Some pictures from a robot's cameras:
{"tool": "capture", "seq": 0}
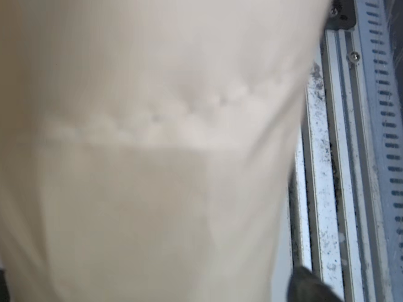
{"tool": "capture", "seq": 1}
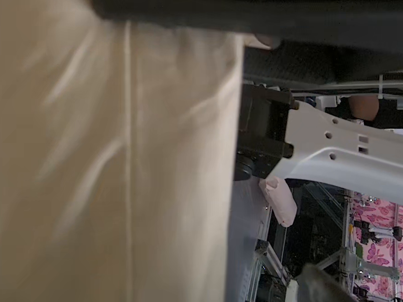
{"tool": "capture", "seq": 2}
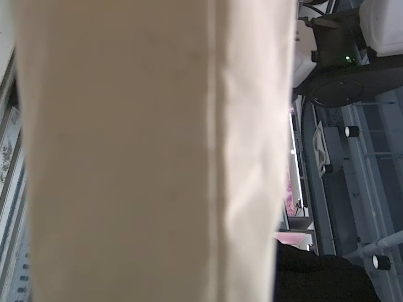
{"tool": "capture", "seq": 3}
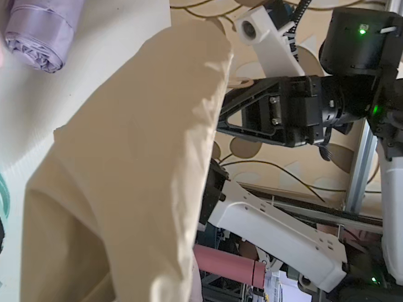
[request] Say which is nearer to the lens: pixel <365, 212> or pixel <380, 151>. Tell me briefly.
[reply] Pixel <380, 151> is nearer the lens.
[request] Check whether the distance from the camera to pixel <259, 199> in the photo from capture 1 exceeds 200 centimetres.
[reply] No.
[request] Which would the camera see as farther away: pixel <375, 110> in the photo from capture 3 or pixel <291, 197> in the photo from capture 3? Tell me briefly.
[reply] Looks like pixel <291, 197> in the photo from capture 3.
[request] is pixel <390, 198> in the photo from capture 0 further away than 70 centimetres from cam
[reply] No.
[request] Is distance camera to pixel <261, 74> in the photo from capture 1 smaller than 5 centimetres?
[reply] No.
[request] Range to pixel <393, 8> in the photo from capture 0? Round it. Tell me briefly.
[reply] I'd estimate 38 centimetres.
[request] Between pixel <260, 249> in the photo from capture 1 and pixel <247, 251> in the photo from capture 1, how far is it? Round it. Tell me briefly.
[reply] 8 centimetres or so.
